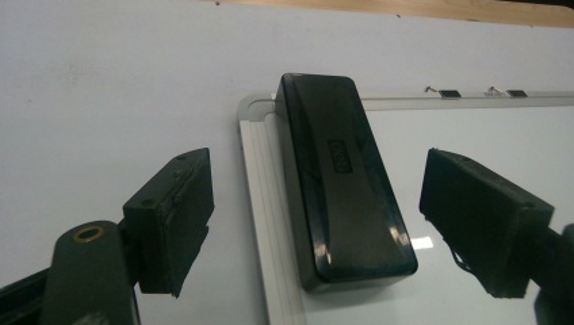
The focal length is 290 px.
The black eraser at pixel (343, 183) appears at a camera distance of 148 millimetres.
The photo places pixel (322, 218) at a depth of 137 millimetres.
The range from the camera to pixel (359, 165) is 155 millimetres.
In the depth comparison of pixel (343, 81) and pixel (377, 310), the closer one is pixel (377, 310).
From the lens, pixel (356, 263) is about 127 millimetres away.
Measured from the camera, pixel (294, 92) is 176 millimetres away.
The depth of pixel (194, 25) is 258 millimetres.
